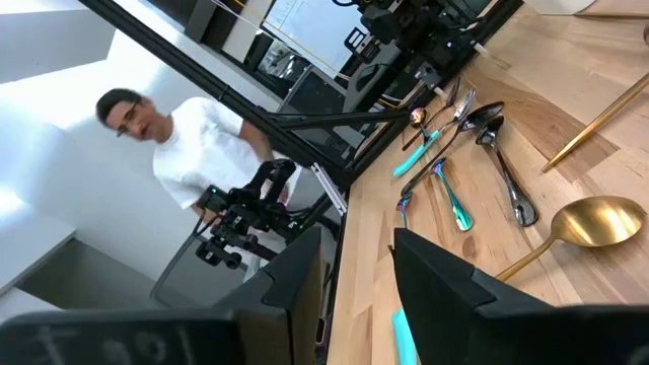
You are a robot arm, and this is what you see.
1. Is it correct to say that the gold spoon at (598, 221) sits nearer to the camera than the iridescent spoon at (462, 217)?
A. no
B. yes
B.
2. If I tell someone to run a cable straight from the camera to one object, which needs less cable, the gold spoon at (598, 221) or the iridescent spoon at (462, 217)?
A. the gold spoon
B. the iridescent spoon
A.
3. Between the claim that the gold spoon at (598, 221) is further left than the iridescent spoon at (462, 217) and the claim that the iridescent spoon at (462, 217) is further left than the gold spoon at (598, 221), which is correct, the second claim or the first claim?
A. the second claim
B. the first claim
A.
4. Suppose a robot labels objects in order along a horizontal pass, and the iridescent spoon at (462, 217) gets a later label than the gold spoon at (598, 221). Did it start at the right or left?
A. right
B. left
A.
5. Does the left side of the frame lie nearer to the black spoon at (525, 214) than the right side does?
A. no
B. yes
A.
